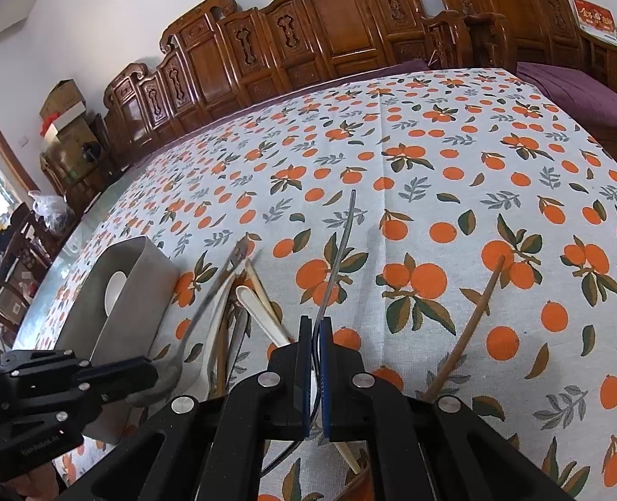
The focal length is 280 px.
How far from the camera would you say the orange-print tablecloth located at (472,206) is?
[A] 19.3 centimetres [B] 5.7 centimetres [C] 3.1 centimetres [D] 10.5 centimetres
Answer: A
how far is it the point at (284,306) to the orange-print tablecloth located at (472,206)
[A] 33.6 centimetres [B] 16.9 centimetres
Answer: B
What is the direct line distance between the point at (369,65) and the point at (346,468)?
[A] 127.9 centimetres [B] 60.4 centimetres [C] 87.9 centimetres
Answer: A
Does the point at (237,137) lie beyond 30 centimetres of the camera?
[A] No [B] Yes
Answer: B
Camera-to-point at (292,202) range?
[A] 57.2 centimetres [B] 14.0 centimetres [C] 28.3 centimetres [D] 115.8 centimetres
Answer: C
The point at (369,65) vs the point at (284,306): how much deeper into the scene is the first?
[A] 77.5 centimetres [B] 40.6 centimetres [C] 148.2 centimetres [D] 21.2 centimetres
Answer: A
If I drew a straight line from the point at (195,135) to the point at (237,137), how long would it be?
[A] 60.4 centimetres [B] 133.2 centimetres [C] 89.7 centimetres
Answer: C
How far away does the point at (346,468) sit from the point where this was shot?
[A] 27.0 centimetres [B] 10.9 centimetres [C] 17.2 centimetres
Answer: B
